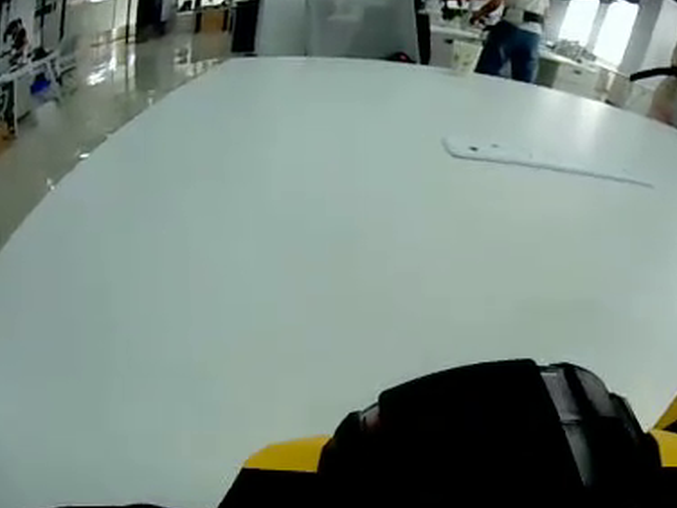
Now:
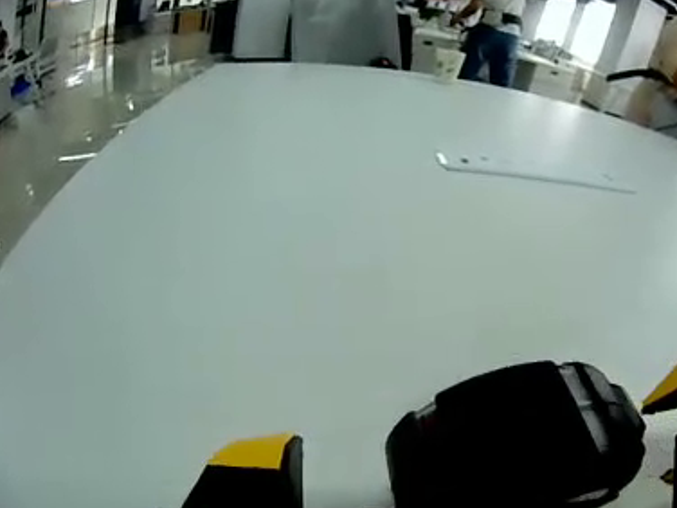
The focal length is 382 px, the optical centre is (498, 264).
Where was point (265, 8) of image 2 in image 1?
[285, 6]
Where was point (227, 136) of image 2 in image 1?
[233, 126]
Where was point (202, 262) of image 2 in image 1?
[191, 248]
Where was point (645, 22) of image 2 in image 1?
[668, 22]
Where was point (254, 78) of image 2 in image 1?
[268, 71]
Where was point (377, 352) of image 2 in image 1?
[358, 345]
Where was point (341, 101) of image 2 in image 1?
[352, 93]
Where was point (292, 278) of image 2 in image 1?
[279, 265]
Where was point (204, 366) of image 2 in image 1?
[179, 352]
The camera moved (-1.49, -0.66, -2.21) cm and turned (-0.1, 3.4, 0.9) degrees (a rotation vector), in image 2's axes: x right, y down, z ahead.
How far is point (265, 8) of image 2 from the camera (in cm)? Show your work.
Match in image 1: (285, 6)
Lens distortion: too large to triangulate
Depth by eye: about 326.7 cm
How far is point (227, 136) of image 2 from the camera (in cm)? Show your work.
Match in image 1: (233, 126)
Lens distortion: too large to triangulate
Depth by eye: about 36.7 cm
